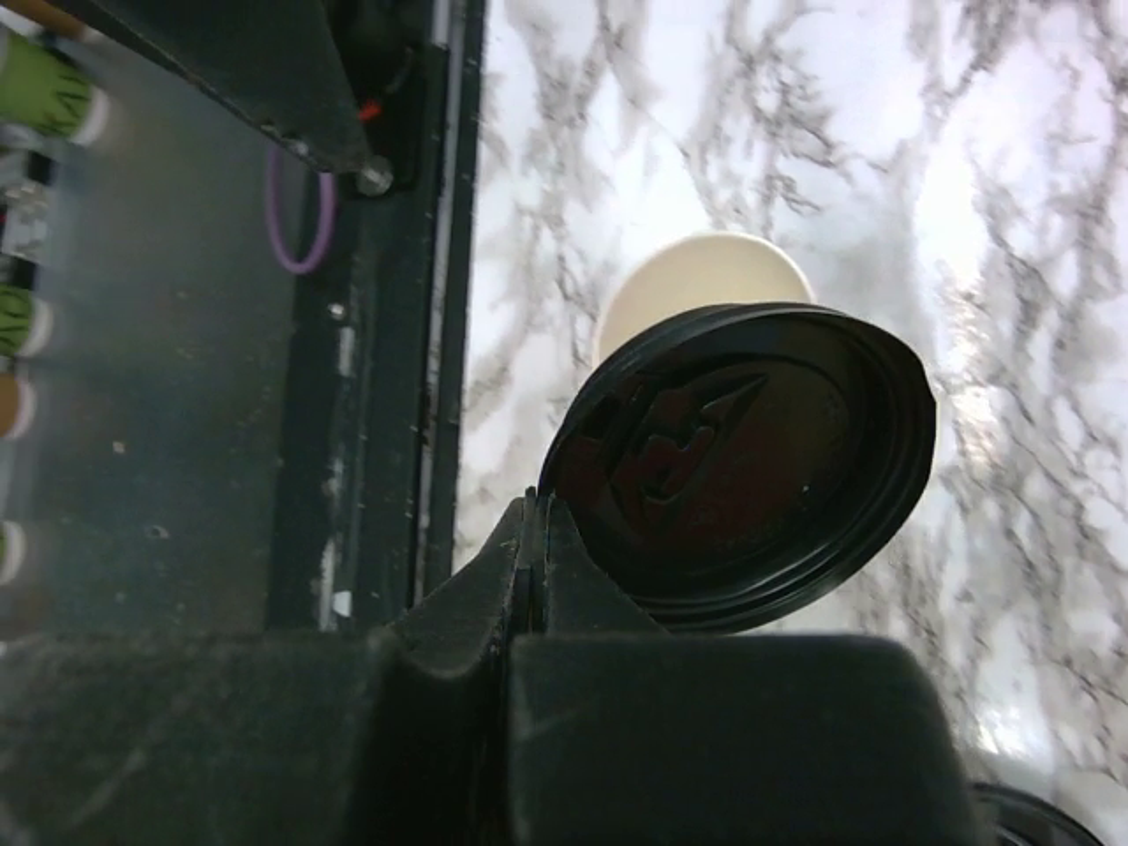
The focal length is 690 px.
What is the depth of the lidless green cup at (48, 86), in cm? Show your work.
Physical span ≈ 7.0 cm
Edge pixels: (34, 127), (59, 59)
Apparent span = √((59 − 34)² + (127 − 59)²) = 72 px
Distance from the camera = focal length × physical span / apparent span = 690 × 7.0 / 72 = 67.1 cm
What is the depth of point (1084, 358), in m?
0.297
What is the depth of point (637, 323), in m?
0.279
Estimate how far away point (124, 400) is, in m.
0.607
